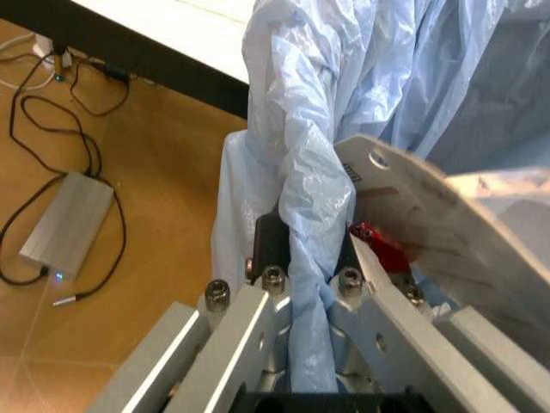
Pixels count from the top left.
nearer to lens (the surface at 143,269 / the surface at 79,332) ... surface at 79,332
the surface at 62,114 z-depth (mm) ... 1022
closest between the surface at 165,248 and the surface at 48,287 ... surface at 48,287
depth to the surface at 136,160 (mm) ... 1079
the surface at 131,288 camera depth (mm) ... 867
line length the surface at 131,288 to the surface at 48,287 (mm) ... 212
